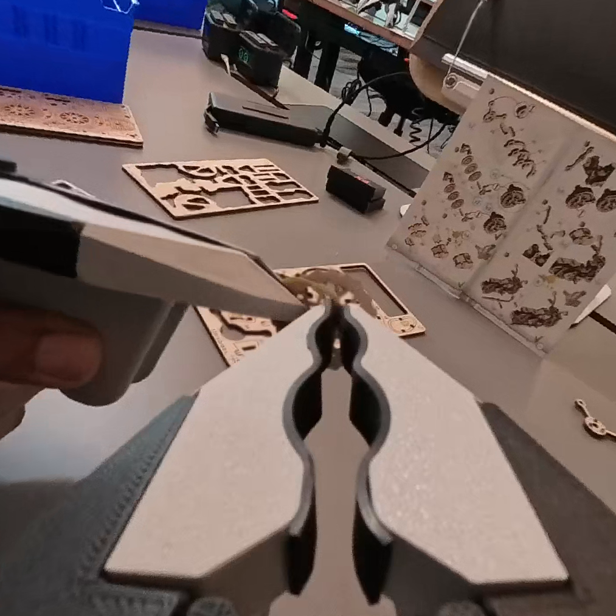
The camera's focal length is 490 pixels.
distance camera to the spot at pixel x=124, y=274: 13 centimeters
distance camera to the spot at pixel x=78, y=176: 42 centimeters
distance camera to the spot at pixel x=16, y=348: 14 centimeters
